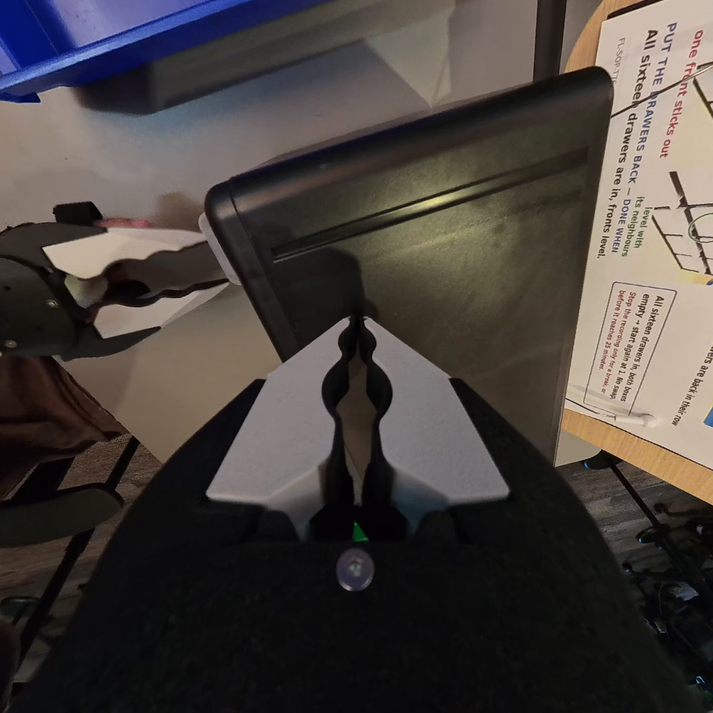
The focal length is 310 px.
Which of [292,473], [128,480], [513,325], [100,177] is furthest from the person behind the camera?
[128,480]

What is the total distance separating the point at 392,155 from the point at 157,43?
208 mm

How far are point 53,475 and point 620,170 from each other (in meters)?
0.796

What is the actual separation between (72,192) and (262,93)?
19.7cm

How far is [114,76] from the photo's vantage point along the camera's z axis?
0.249 meters

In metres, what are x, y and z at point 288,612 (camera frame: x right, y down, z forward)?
(-0.010, 0.037, 0.046)

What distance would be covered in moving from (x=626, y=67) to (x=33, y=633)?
1.078 meters

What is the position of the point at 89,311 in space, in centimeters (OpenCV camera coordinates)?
(-21.2, -3.6, 25.3)

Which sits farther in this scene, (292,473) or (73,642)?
(292,473)

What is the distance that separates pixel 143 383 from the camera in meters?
0.418

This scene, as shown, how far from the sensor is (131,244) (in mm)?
223

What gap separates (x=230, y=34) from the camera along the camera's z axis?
0.238 metres

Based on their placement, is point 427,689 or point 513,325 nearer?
point 427,689

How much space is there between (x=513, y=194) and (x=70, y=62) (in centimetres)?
24.5

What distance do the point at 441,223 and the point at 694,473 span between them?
303 millimetres

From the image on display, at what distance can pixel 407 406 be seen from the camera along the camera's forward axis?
8.6 centimetres

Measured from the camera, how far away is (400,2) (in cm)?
24.0

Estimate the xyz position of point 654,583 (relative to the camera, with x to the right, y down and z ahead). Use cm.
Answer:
(274.6, 207.7, 286.8)

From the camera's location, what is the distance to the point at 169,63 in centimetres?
24.7

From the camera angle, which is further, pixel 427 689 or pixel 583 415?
pixel 583 415

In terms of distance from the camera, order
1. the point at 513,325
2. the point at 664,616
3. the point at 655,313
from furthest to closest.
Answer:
the point at 664,616, the point at 655,313, the point at 513,325

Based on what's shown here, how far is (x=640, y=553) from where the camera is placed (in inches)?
104.78

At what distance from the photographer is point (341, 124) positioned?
28.1 centimetres
